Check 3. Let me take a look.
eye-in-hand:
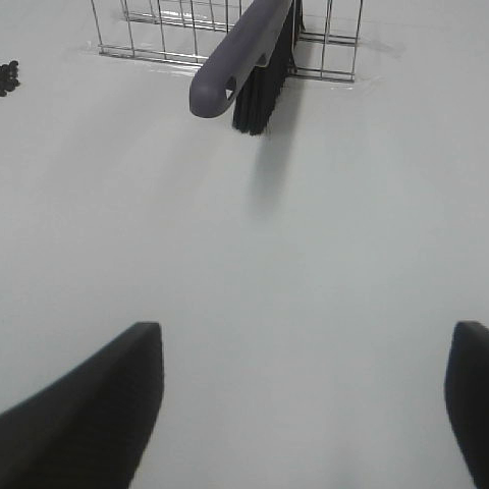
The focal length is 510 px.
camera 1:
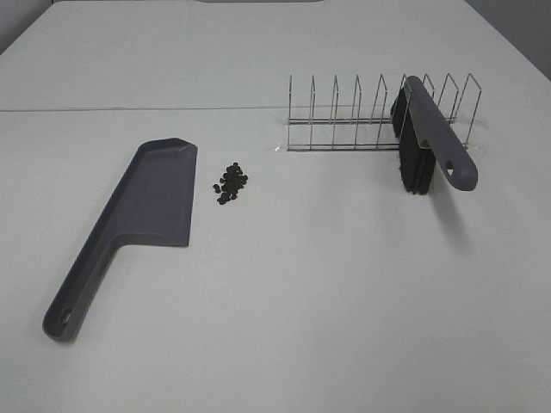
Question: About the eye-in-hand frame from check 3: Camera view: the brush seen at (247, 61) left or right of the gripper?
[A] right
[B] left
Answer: [B]

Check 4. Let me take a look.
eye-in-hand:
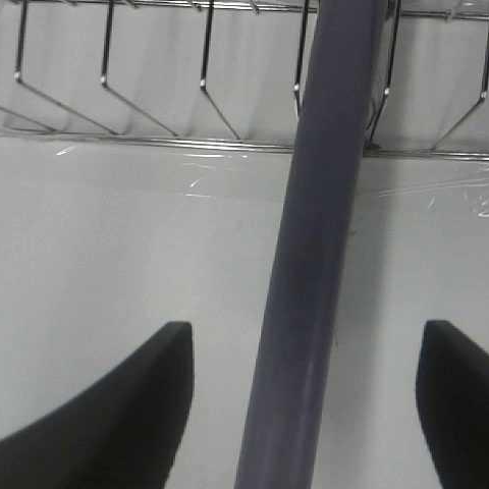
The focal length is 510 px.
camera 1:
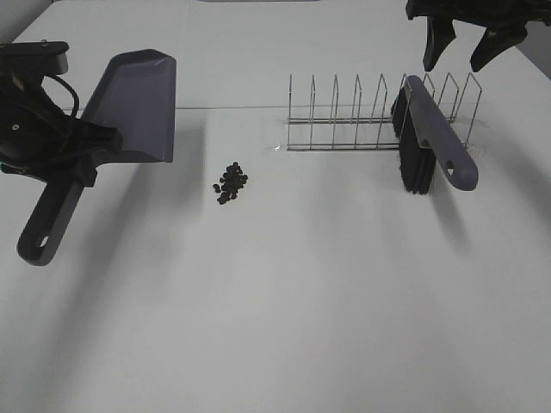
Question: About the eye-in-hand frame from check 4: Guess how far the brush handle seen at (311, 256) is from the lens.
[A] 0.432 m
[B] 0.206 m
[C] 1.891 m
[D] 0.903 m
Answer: [B]

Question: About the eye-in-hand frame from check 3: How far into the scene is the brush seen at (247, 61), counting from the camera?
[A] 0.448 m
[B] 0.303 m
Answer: [B]

